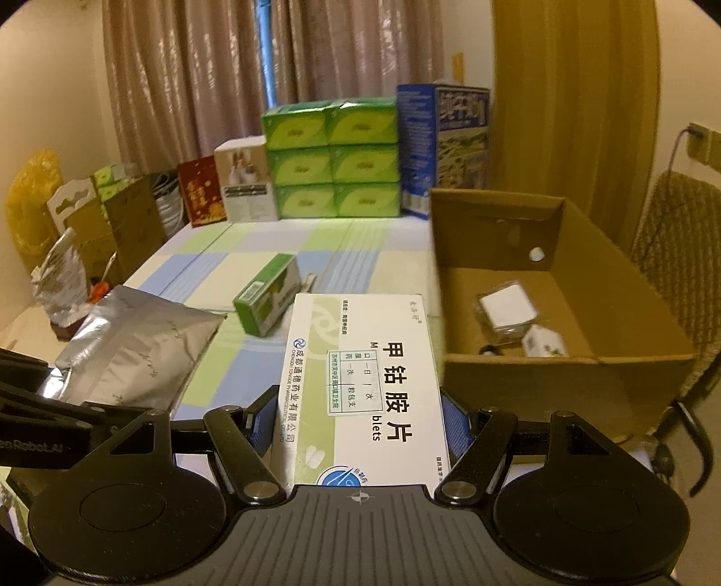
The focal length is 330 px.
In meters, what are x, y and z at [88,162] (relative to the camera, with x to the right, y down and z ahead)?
(-1.549, -0.857, 1.337)

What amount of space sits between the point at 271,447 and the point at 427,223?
1.971ft

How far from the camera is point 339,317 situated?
6.02 inches

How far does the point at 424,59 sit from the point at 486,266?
1266 mm

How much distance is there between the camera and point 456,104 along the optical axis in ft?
1.763

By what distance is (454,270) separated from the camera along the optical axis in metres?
0.494

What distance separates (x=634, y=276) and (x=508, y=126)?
0.548 meters

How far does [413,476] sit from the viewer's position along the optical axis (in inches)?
4.06

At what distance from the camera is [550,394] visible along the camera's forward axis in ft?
0.619

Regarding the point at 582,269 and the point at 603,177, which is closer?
the point at 582,269

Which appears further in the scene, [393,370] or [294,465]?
[393,370]

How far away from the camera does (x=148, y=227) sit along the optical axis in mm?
1242

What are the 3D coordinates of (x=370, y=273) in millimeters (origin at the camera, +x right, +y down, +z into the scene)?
(19, -58, 511)

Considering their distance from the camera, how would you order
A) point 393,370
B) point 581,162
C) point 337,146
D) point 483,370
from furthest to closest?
point 581,162 → point 337,146 → point 483,370 → point 393,370

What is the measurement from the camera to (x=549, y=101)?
1.868 feet

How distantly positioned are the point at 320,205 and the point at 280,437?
627 millimetres

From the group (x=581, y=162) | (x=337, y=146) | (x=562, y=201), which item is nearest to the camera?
(x=562, y=201)

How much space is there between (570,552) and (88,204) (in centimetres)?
157.2

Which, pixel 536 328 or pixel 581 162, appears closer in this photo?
pixel 536 328

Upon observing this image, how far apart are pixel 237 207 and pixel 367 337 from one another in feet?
2.180

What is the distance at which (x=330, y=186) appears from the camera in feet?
2.124

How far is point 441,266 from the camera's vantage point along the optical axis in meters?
0.503

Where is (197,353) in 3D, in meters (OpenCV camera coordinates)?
(-0.109, 0.028, 0.210)
